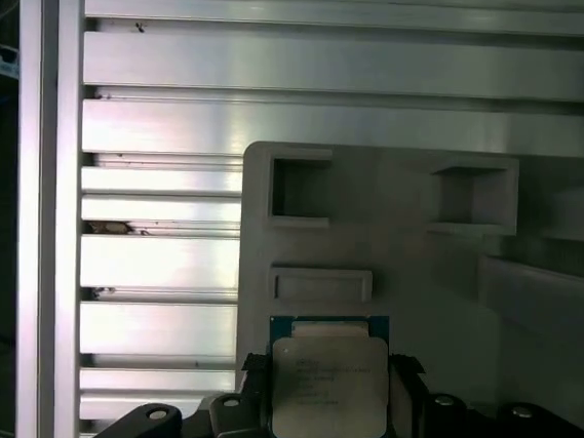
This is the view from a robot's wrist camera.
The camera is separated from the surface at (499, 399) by 239 millimeters.
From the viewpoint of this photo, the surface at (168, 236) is 243 millimeters away.
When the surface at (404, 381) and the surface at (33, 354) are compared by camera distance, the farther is the surface at (33, 354).
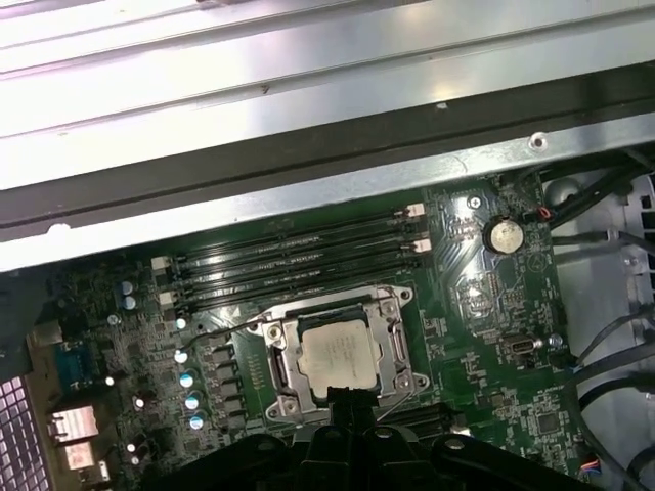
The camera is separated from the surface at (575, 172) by 265 millimeters.
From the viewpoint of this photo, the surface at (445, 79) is 266 millimeters away.
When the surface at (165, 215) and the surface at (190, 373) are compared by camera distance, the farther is the surface at (190, 373).
